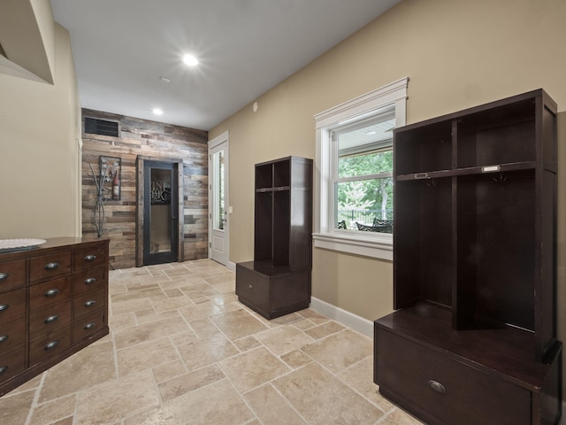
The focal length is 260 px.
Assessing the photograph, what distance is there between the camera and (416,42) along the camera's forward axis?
2.15 m

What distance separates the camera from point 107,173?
4953mm

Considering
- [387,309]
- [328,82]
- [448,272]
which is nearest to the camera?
[448,272]

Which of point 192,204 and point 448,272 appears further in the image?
point 192,204

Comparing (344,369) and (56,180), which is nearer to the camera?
(344,369)

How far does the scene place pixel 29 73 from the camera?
7.98 ft

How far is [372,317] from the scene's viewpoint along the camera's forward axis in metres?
2.48

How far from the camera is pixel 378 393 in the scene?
1735 mm

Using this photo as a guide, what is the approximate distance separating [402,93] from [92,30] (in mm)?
3098

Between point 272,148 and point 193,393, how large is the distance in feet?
10.1

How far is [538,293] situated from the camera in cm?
125

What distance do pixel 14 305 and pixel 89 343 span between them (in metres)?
0.77

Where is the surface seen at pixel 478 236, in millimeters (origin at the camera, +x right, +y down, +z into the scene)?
(1279, 160, 1725)

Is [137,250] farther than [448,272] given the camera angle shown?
Yes

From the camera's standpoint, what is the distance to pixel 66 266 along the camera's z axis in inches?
85.0

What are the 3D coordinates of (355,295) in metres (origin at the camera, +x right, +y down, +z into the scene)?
(0.73, 0.83, 2.65)

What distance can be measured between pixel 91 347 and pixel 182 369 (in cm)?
97

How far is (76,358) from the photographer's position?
2135 mm

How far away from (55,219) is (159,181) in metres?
2.99

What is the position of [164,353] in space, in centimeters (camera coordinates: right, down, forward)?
(-101, 119, 222)

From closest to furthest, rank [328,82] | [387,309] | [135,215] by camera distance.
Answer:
1. [387,309]
2. [328,82]
3. [135,215]

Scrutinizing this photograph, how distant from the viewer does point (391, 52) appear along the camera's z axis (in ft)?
7.64

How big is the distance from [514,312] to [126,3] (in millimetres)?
3781
